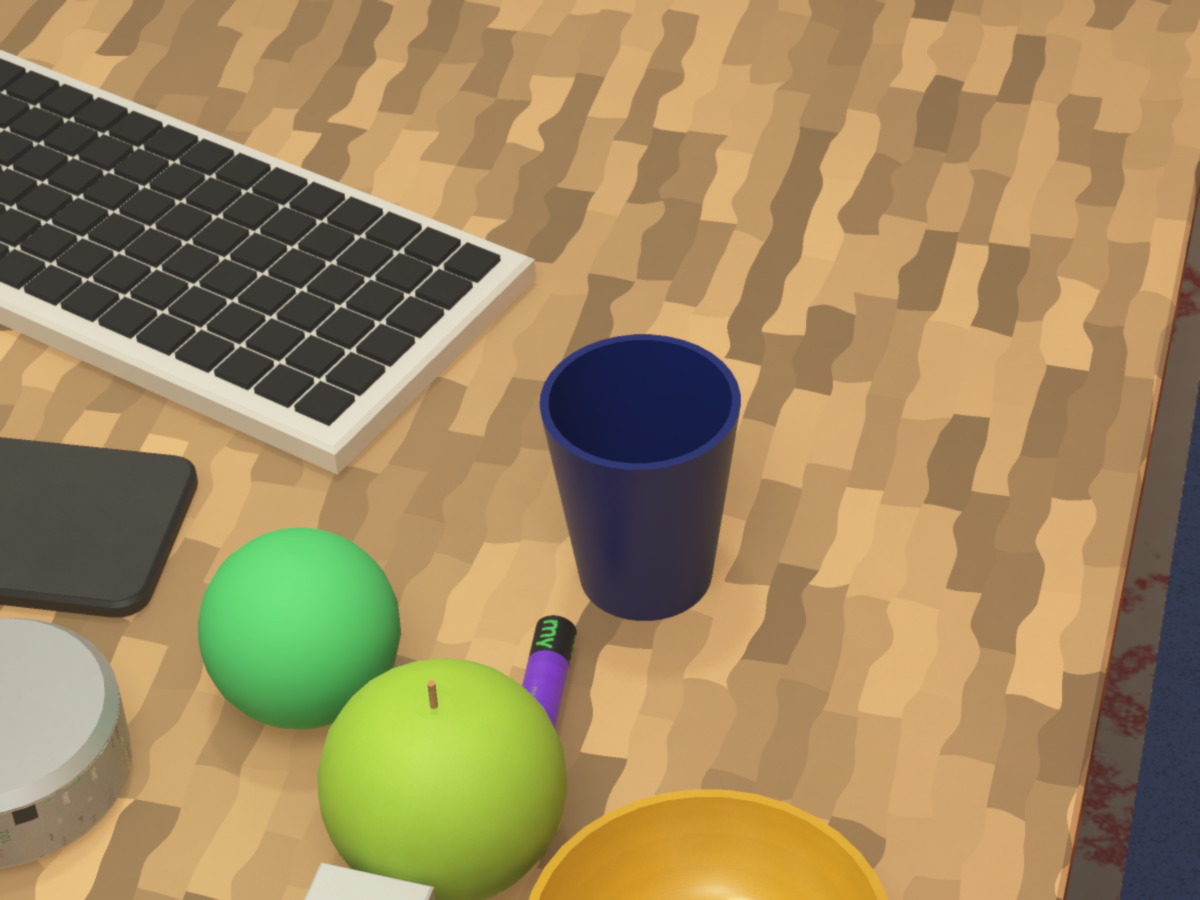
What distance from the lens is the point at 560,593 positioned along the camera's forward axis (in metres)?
0.964

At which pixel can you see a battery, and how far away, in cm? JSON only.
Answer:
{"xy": [550, 663], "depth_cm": 92.1}

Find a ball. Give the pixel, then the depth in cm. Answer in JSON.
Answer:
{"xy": [297, 626], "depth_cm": 87.7}

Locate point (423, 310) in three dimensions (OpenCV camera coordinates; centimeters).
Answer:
(-6.7, -5.3, 105.2)

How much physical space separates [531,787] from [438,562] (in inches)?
6.41

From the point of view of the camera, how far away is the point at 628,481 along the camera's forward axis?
2.934ft

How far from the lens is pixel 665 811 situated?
2.813 feet

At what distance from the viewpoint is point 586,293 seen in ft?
3.550

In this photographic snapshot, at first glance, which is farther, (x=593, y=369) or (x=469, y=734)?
(x=593, y=369)

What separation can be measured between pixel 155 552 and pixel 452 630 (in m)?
0.111

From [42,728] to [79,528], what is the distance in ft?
0.397

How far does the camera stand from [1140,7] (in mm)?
1211

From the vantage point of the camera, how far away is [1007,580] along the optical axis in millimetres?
961

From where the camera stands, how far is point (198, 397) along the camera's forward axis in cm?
103.0

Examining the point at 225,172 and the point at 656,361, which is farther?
the point at 225,172

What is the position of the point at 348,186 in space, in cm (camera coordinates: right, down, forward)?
(-10.2, -10.7, 111.5)

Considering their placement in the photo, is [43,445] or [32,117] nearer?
[43,445]

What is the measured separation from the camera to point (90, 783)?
878 mm

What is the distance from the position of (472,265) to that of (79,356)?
0.155 m
